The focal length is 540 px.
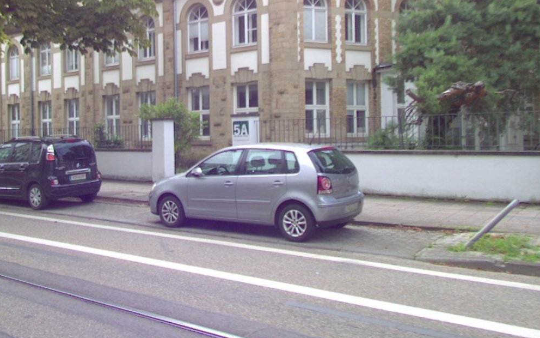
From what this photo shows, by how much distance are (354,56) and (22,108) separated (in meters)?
19.1

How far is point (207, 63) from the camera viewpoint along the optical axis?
22681 millimetres

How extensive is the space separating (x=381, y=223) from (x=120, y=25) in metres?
9.54

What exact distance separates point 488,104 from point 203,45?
12.2 meters

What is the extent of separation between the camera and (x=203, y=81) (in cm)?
2271

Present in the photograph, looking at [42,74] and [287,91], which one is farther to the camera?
[42,74]

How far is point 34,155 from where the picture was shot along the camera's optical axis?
1186cm

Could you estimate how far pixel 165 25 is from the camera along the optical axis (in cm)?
2353

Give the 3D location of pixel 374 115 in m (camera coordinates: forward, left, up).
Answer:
(23.07, -4.13, 2.14)

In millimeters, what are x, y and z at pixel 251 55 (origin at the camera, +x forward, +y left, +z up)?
(21542, 741, 4371)

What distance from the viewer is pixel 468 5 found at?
16.1 metres

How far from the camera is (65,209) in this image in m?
11.8

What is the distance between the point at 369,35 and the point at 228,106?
21.0ft

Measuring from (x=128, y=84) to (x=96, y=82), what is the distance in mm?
2363

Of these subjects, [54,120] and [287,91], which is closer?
[287,91]

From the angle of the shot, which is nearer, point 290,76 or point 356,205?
point 356,205

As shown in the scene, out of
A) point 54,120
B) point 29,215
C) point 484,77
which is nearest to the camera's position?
point 29,215

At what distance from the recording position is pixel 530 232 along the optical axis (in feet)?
27.7

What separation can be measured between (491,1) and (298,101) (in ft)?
23.1

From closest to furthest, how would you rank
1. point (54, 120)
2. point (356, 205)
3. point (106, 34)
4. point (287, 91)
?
point (356, 205), point (106, 34), point (287, 91), point (54, 120)

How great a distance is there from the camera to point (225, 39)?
72.4 ft

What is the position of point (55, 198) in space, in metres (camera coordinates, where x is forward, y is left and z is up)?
(11.63, 4.79, -0.66)

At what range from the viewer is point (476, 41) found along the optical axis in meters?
16.5
